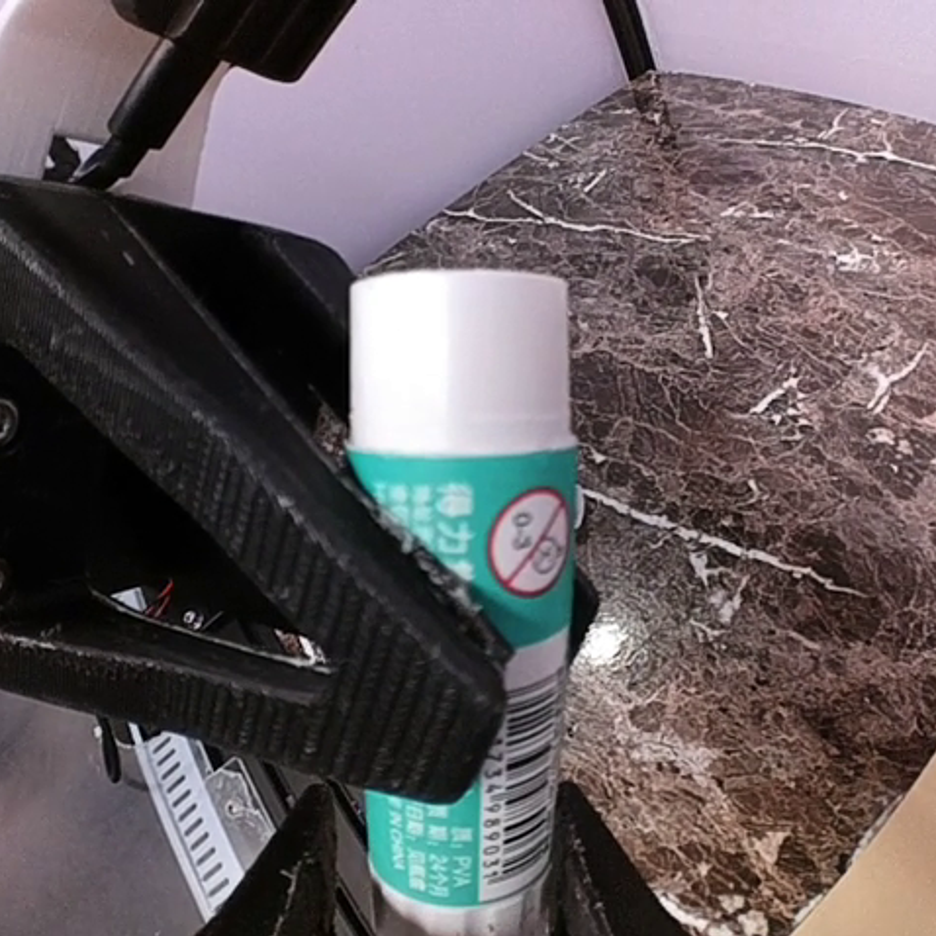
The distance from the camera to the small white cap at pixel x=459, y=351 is two inches.
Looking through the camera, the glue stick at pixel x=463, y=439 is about two inches away.
